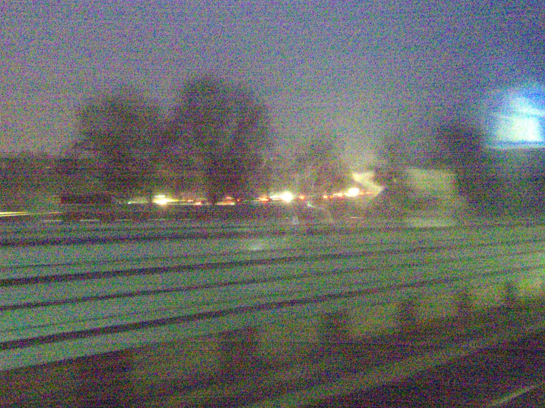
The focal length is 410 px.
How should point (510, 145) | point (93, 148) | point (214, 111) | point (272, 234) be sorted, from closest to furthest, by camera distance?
point (272, 234)
point (510, 145)
point (93, 148)
point (214, 111)

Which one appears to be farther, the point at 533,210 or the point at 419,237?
the point at 533,210

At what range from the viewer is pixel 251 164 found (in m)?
32.3

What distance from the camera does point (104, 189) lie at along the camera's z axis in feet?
86.0

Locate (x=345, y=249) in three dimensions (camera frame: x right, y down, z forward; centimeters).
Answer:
(61, 37, 362)

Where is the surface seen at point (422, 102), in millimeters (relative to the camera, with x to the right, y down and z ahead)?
(1397, -922, 3996)

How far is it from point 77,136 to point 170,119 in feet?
26.8

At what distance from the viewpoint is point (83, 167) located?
28399 millimetres

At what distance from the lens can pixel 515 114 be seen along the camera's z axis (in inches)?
255

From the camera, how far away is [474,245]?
15.5 ft

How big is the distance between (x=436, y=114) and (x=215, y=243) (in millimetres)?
2618

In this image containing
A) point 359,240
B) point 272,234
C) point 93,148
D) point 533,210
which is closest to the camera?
point 272,234

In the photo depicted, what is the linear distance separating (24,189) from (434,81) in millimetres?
14041

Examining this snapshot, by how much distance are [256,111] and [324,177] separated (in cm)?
2841

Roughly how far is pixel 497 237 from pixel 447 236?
107cm

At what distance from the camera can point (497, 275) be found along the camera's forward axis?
4.97 metres

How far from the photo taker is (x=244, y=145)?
32.0 m

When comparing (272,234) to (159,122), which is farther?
(159,122)

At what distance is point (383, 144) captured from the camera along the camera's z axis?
66.2m

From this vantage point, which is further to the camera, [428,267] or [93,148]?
[93,148]

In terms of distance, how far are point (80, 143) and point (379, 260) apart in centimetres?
2584

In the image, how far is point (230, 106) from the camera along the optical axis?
109 feet

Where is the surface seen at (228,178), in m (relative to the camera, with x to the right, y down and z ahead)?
(-3.90, -2.11, 35.59)
